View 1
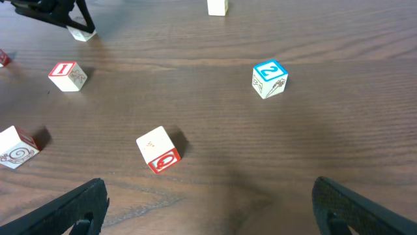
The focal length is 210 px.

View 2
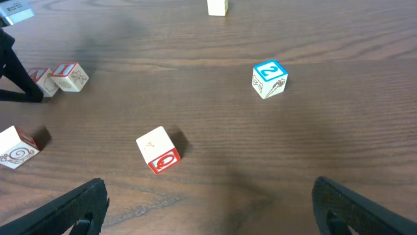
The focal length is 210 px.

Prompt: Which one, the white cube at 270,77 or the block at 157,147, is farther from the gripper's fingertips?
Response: white cube

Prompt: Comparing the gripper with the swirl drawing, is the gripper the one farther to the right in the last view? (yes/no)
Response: Yes.

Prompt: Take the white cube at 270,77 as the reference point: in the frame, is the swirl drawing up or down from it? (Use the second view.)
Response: down

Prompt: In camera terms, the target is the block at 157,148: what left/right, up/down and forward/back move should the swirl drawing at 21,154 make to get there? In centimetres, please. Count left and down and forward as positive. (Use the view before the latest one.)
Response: -15.9, -1.2, -2.8

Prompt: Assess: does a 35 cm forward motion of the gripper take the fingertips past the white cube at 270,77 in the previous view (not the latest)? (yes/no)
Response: Yes.

